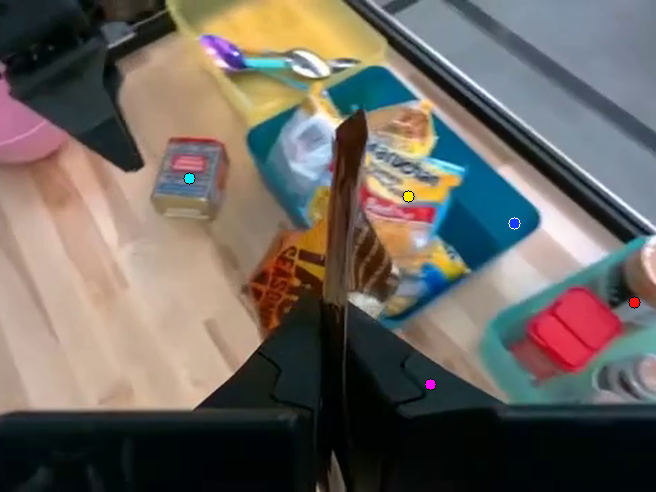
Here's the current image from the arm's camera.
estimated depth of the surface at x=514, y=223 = 45cm
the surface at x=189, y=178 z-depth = 47cm
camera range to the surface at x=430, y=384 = 7cm
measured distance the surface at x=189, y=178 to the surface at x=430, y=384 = 44cm
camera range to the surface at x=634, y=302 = 37cm
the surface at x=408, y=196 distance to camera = 40cm
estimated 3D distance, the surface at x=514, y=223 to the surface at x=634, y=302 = 12cm
